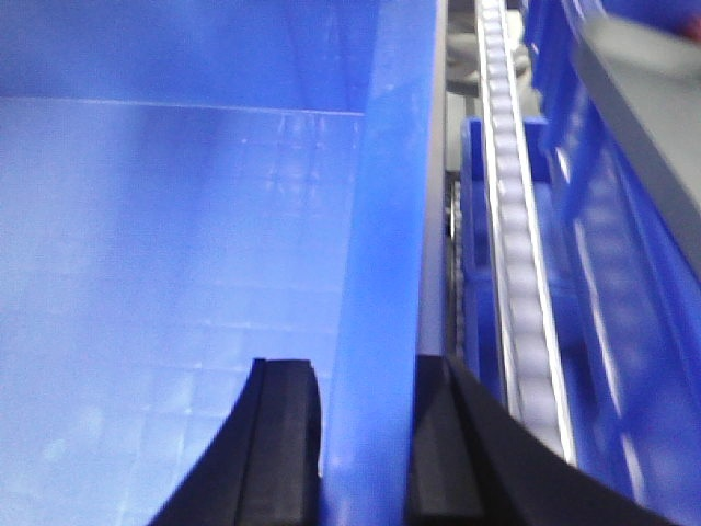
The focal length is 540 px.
Q1. Depth of point (177, 385) from the viewer?
A1. Roughly 26.5 cm.

Q2. How distant is point (309, 422) from point (80, 387)?
A2. Roughly 22.1 cm.

Q3. Is point (401, 484) nearer to the camera than point (80, 387), or the other way round?
A3. Point (401, 484).

